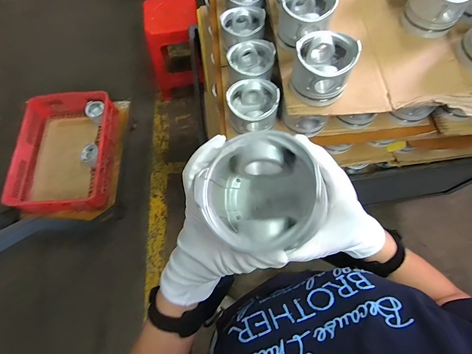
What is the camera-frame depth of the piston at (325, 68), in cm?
52.2
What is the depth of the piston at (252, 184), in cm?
26.6
